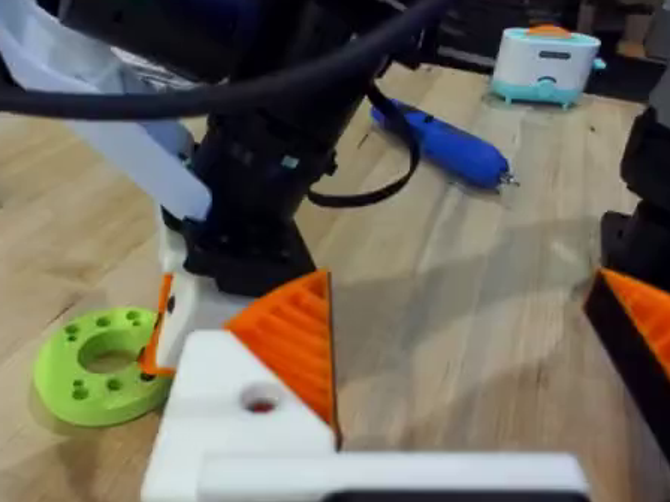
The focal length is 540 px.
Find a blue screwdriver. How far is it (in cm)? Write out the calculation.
Location: (468, 157)
Edges: (443, 168), (461, 130)
Apparent size = sqrt((461 - 443)^2 + (168 - 130)^2) = 42 px
Actual size ≈ 4.4 cm
Distance from the camera = focal length * actual size / apparent size = 540 * 4.4 / 42 = 56.6 cm
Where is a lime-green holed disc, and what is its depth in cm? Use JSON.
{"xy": [93, 399], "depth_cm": 31.5}
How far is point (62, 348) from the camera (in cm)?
34.3
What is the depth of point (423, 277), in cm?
46.1
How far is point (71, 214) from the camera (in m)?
0.496
